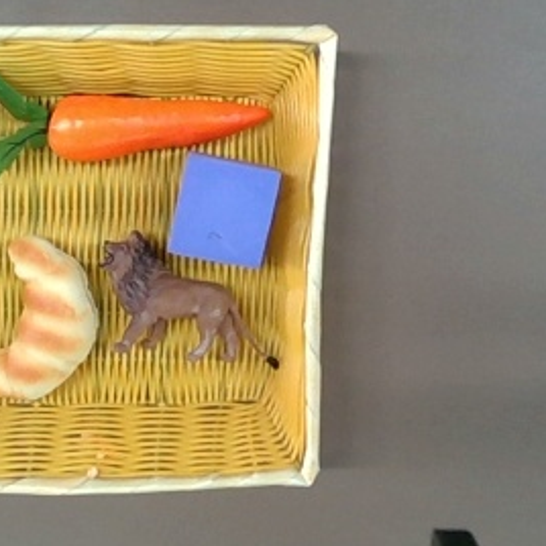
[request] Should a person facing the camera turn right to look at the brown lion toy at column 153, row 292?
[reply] yes
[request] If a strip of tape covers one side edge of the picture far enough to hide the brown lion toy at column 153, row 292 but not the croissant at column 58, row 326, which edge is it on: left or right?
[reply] right
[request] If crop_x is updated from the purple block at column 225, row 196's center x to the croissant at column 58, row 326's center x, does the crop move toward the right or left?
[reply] left
